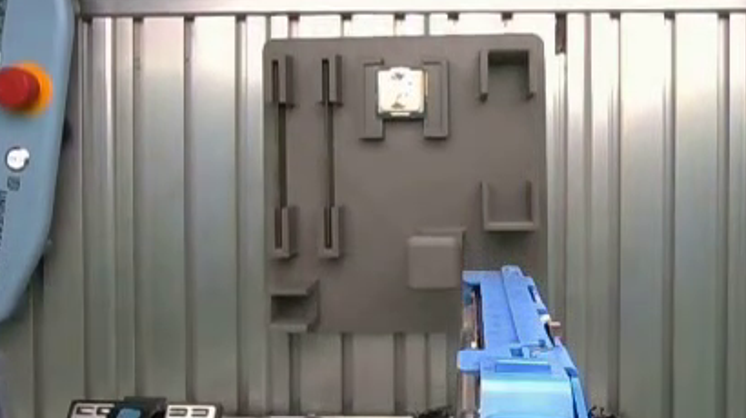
How wide is the grey parts tray seen at (404, 180), so I know how far to open the claw, in millimeters?
Answer:
205 mm
